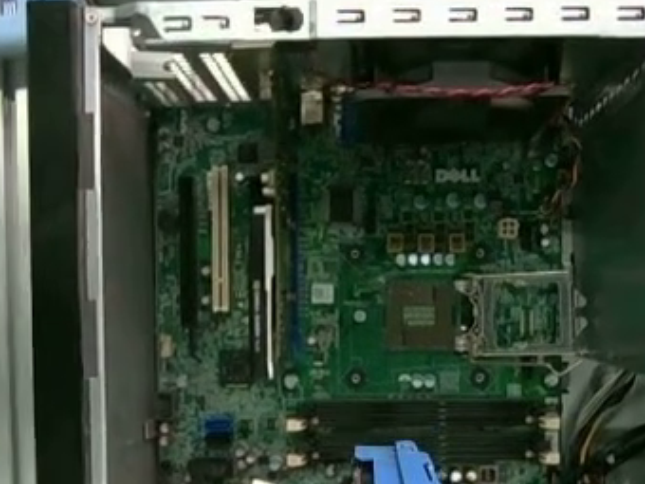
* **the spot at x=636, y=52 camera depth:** 31.9 cm.
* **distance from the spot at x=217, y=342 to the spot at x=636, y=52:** 27.7 cm.
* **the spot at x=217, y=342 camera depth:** 45.4 cm.
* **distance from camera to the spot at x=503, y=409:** 43.4 cm.
